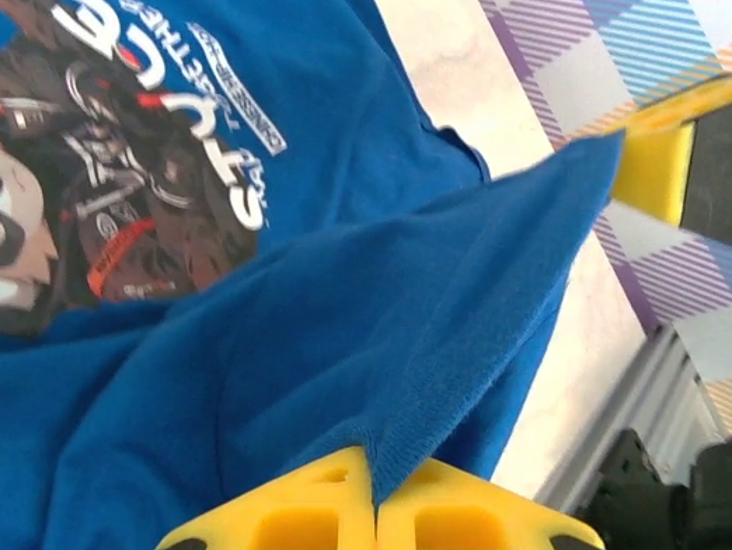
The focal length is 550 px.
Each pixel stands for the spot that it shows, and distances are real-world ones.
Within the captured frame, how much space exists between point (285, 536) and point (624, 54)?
67.1 centimetres

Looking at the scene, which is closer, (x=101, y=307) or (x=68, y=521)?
(x=68, y=521)

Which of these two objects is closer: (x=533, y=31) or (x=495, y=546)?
(x=495, y=546)

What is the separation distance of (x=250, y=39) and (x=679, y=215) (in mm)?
277

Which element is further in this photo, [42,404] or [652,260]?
[652,260]

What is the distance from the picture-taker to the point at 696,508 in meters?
0.365

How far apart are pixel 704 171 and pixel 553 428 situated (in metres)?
0.317

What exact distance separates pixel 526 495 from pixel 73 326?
32.8 centimetres

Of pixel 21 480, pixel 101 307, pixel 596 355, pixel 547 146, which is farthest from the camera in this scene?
pixel 547 146

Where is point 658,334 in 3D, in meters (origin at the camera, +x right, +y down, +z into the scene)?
(0.351, 0.072, 0.654)

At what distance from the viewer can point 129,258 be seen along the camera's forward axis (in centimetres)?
25.0

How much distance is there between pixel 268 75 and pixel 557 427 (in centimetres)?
35.1

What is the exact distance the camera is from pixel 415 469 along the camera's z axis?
0.078 meters

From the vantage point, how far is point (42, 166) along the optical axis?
0.761 ft

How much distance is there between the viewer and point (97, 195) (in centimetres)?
24.8

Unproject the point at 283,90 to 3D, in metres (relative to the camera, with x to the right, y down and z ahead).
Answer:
(-0.053, -0.119, 0.355)

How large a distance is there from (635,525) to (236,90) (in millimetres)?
416

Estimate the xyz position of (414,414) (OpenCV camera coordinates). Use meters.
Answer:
(0.007, 0.021, 0.083)

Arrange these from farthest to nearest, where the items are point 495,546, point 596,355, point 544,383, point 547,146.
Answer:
1. point 547,146
2. point 596,355
3. point 544,383
4. point 495,546

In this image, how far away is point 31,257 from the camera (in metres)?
0.219

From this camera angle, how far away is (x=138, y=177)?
27.0cm

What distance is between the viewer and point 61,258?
22.6cm

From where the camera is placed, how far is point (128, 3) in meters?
0.302
